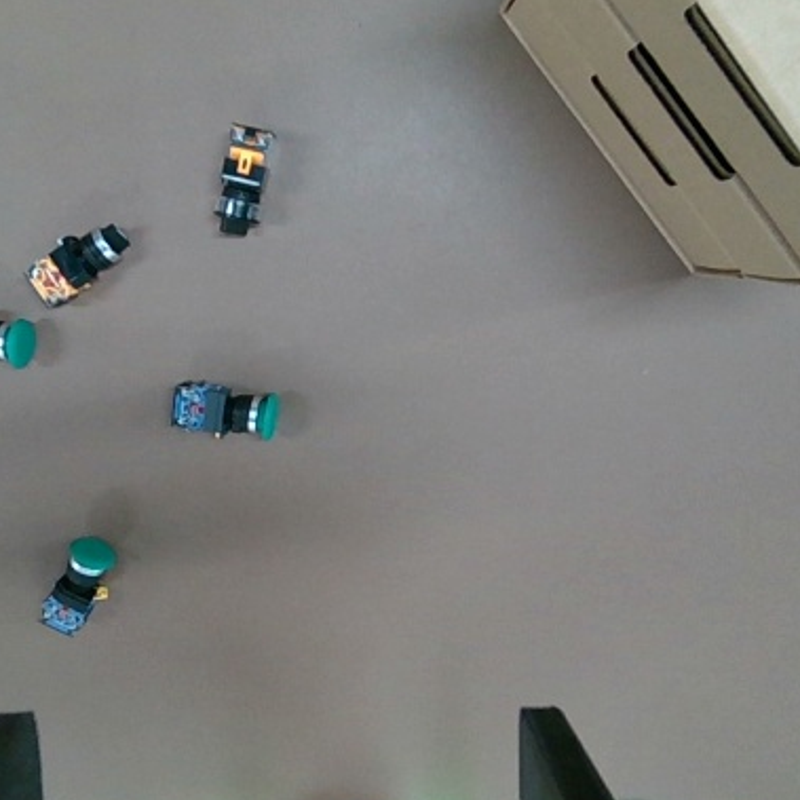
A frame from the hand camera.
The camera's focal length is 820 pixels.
Prompt: Is the cardboard box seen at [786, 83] leftward or rightward of the gripper?
(A) left
(B) right
Response: B

Prompt: tcp to the cardboard box along the approach axis, how far
(A) 7cm
(B) 21cm
(C) 4cm
(D) 13cm
Response: B

